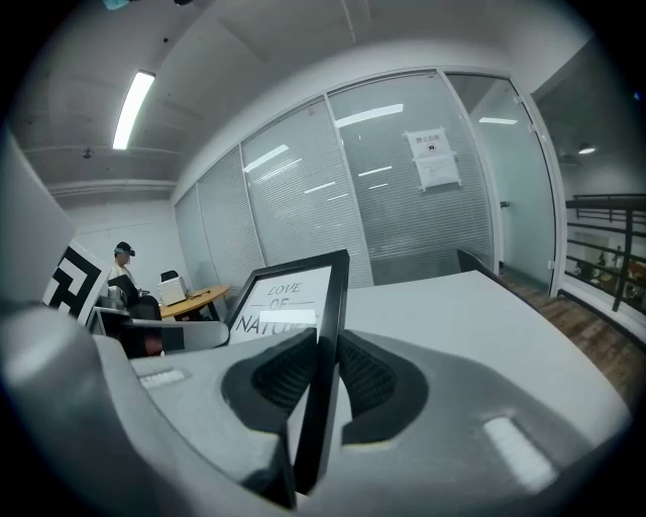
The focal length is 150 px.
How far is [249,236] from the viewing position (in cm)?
156.1

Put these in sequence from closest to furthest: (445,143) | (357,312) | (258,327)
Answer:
(258,327) → (357,312) → (445,143)

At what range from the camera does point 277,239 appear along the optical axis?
146.0cm

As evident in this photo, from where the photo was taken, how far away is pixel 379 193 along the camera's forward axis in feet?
3.518

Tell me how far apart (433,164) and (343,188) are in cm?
71.8

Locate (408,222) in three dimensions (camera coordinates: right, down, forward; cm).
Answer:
(62.4, -25.6, 105.1)

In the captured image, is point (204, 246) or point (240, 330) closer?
point (240, 330)

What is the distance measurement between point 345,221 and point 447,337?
1.035m

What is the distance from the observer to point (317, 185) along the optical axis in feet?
3.969

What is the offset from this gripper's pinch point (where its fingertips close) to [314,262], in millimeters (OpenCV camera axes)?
(-5, -47, 51)

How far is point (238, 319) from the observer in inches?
6.08

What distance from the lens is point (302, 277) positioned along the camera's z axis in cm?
15.4

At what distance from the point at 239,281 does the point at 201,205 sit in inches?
49.89

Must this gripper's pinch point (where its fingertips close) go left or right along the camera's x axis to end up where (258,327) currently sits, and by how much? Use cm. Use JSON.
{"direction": "left", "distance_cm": 5.9}

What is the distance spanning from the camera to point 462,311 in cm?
36.0

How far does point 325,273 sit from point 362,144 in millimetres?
1282

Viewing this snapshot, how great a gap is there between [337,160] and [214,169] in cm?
165.9

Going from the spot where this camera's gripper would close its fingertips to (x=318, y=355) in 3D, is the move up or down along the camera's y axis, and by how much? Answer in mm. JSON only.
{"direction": "down", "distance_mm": 24}

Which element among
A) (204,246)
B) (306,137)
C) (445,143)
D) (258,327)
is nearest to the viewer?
(258,327)

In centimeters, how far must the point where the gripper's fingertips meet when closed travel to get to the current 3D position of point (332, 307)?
2.3

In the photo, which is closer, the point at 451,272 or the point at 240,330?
the point at 240,330

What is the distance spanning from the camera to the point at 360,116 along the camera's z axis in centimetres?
96.0

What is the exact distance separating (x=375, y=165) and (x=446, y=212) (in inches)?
25.35

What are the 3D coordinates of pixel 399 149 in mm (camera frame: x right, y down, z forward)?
(555, -804, 943)

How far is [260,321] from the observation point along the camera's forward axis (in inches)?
5.60

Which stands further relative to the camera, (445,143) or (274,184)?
(274,184)

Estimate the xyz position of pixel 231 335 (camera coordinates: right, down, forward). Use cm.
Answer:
(-10.3, 8.7, 14.0)
